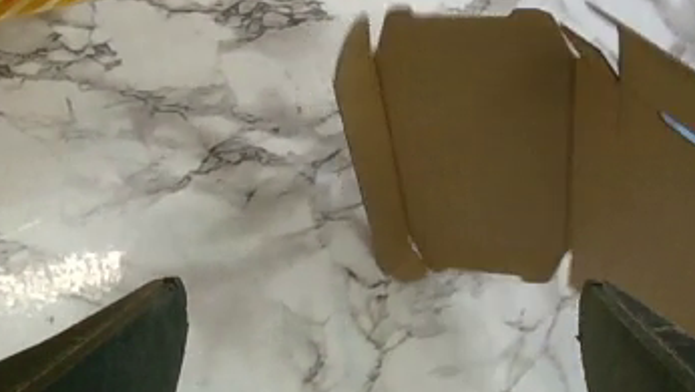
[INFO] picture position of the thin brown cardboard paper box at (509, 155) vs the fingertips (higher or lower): higher
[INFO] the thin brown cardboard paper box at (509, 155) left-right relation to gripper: right
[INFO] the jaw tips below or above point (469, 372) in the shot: above
